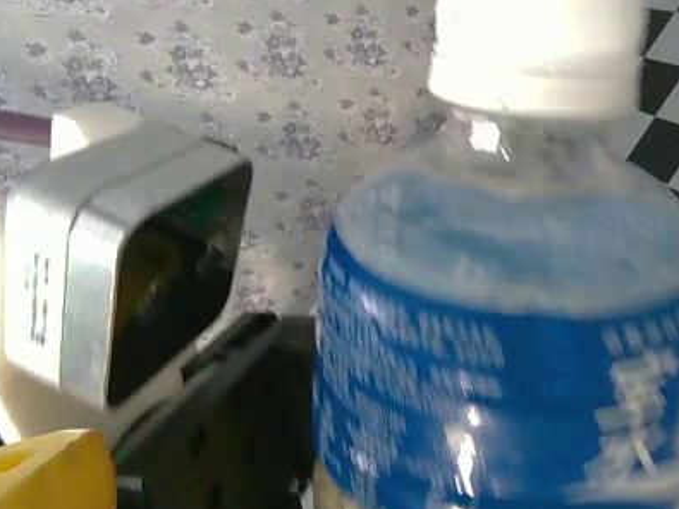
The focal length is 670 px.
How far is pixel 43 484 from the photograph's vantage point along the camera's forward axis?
0.084 metres

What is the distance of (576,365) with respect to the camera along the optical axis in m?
0.092

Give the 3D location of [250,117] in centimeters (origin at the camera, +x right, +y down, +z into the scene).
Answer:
(-8.5, -13.3, 65.4)

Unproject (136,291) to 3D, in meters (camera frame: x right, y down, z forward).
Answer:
(-0.036, 0.006, 0.125)

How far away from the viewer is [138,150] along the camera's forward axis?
0.130 m

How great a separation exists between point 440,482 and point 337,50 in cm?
60.2

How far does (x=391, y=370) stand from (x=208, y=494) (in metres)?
0.071

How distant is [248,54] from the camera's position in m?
0.627

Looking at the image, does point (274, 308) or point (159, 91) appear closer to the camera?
point (159, 91)

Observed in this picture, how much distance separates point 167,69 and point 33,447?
1.849ft

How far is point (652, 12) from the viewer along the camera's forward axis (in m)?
0.461

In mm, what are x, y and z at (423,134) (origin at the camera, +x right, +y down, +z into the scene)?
(94, -133, 732)

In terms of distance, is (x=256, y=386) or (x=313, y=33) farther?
(x=313, y=33)

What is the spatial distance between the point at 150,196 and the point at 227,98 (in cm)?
54.0

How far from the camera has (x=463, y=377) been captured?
96mm

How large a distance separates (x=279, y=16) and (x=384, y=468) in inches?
22.72

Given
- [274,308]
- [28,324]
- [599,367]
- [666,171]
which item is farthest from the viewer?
[274,308]

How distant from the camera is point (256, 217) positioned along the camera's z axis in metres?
0.703

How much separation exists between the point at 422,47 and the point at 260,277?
0.299m

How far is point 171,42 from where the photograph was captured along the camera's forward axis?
598mm

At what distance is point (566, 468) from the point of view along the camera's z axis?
0.317ft

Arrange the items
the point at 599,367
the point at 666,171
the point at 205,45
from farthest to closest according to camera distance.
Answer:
the point at 205,45, the point at 666,171, the point at 599,367

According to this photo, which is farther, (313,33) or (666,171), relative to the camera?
(313,33)
